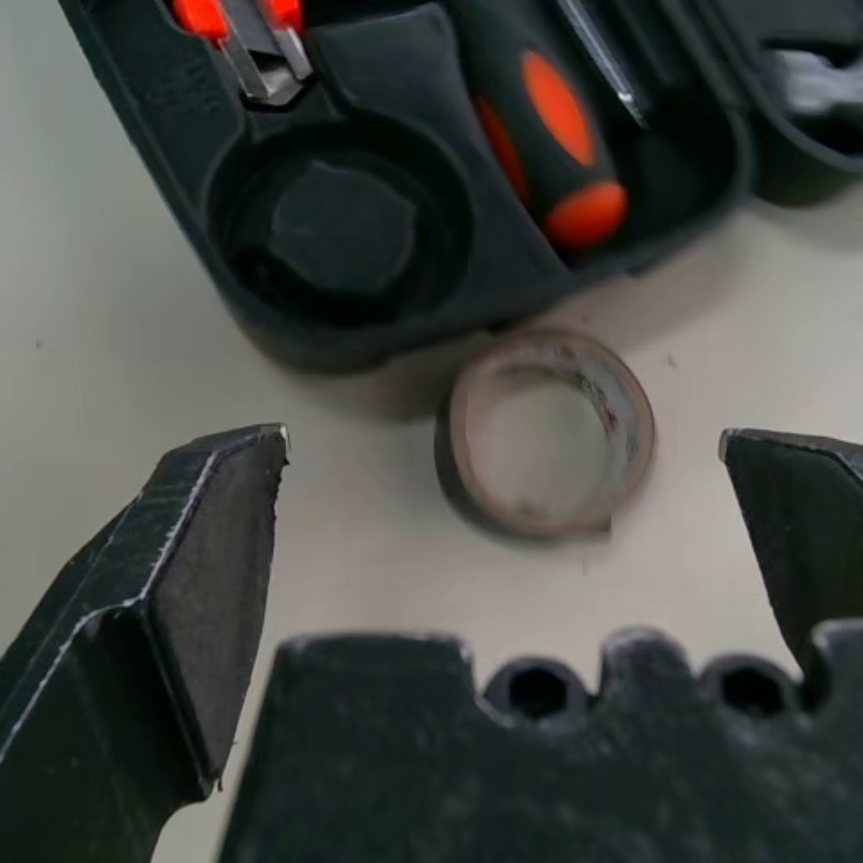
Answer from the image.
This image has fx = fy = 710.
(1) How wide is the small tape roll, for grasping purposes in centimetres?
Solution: The small tape roll is roughly 5.2 centimeters across.
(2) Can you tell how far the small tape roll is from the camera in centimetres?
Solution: Relative to the camera, the small tape roll sits at a depth of 17.4 centimeters.
